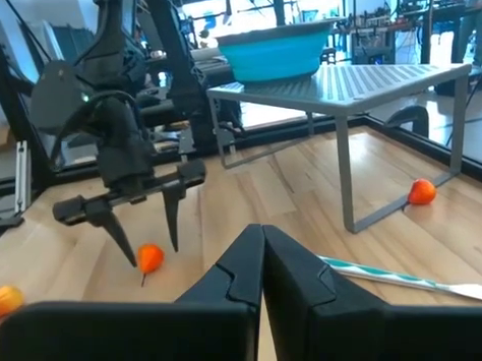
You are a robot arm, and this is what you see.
In the eye-in-hand camera, how far vertically is the small orange toy fruit @ column 151, row 253 from the gripper's approach line? Tell me briefly. That's 159 millimeters down, gripper frame.
is the gripper right of the small orange toy fruit @ column 151, row 253
Write 1 for yes and 0 for no. 1
